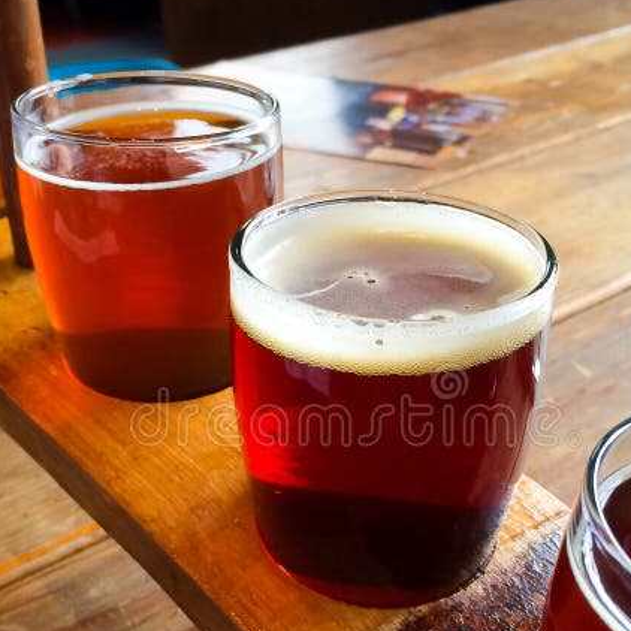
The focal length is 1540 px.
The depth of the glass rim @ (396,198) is 34.8 centimeters.
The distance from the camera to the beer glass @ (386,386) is 30.3 centimeters.
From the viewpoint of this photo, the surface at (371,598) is 33.7 centimeters away.
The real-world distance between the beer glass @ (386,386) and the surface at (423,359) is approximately 0.9 centimeters.
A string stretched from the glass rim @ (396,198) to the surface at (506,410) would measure 6.1 centimeters.
